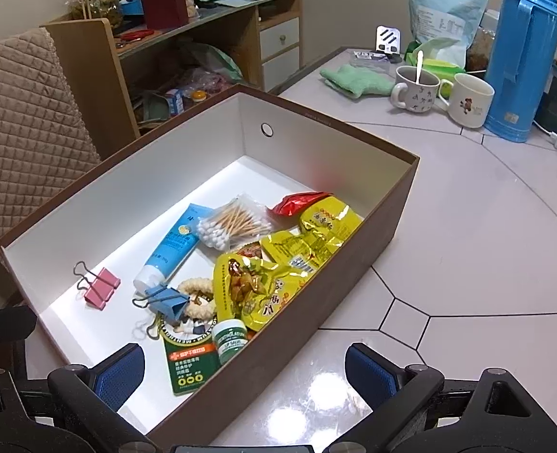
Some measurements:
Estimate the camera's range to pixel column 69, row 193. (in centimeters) 31.4
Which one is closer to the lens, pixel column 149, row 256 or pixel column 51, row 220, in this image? pixel column 51, row 220
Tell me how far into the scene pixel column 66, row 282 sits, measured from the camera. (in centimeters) 35.5
